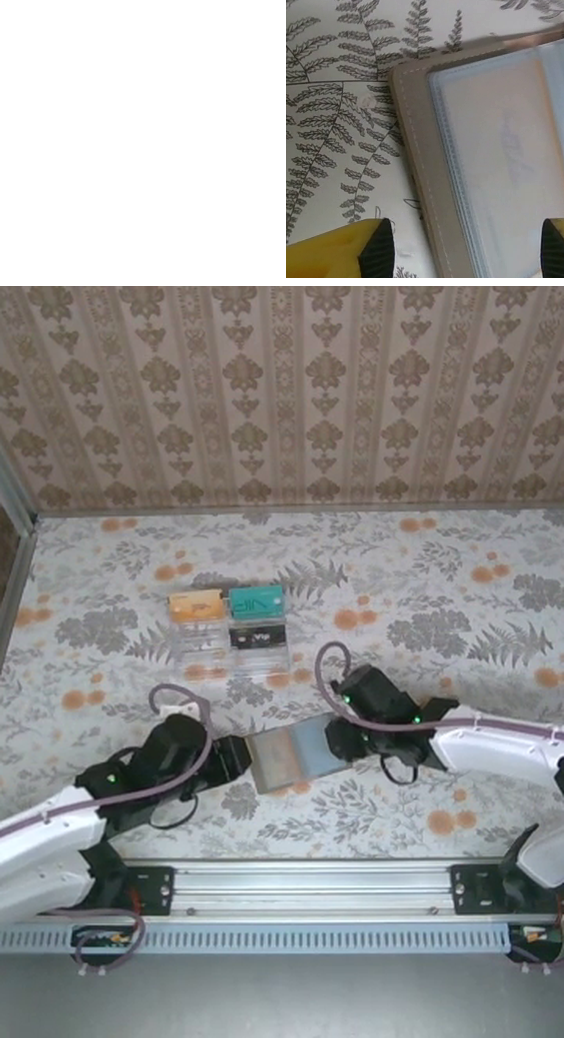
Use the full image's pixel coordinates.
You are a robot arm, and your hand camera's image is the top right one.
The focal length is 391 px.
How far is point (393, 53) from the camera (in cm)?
14.9
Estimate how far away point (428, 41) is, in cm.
15.8
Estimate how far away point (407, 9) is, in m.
0.154
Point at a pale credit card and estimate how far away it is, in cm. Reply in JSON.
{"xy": [502, 154], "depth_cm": 16.1}
